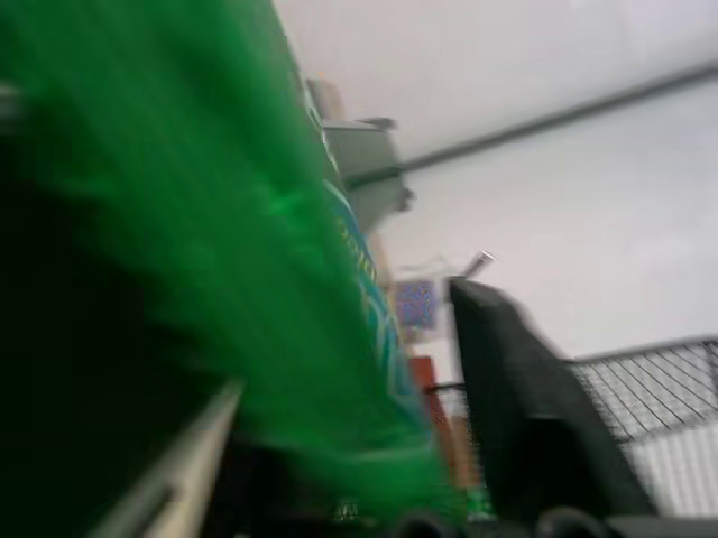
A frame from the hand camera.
> Between the surface at (x=76, y=432) and the surface at (x=175, y=200), how far is it? Answer in mm.
roughly 41 millimeters
> Find out if the surface at (x=37, y=242) is farther than 26 millimeters from the camera
yes
> Quick check: how far is the surface at (x=51, y=261) from the surface at (x=37, y=242)? Answer in mm.
roughly 4 millimeters
> Let me know the depth of the surface at (x=76, y=432). Answer in mm.
roughly 69 millimeters
> Work out how far the surface at (x=51, y=261) is from the camera's viewpoint. Answer in mm.
roughly 65 millimeters
